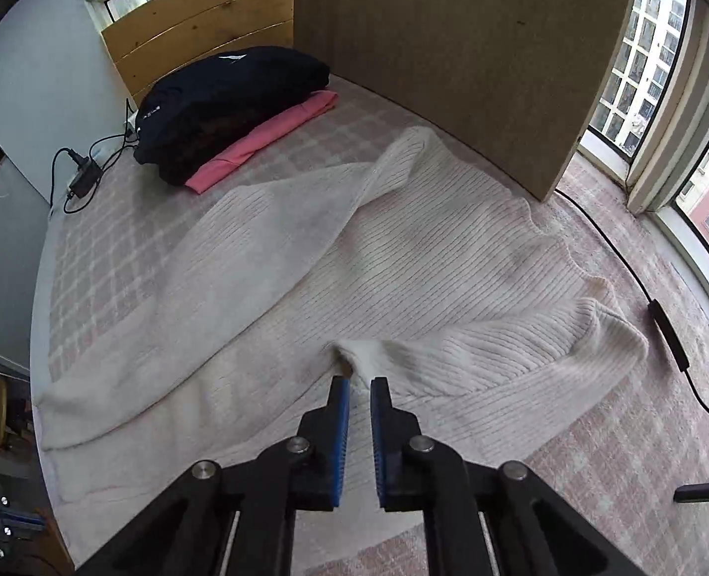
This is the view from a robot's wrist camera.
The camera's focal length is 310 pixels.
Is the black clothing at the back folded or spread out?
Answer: Folded in a pile
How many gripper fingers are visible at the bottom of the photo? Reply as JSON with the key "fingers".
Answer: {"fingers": 2}
When you look at this picture and think about how far things are from the camera, which would you say is nearer, the sweater seen at [407, 272] or the spot seen at [368, 356]?
Answer: The spot seen at [368, 356]
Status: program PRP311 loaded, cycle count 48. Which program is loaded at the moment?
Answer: The loaded program is PRP311.
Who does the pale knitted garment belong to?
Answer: I can't tell from the photo who owns it.
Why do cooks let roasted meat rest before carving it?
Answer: Resting lets the juices settle back into the meat so that less runs out when it is cut.
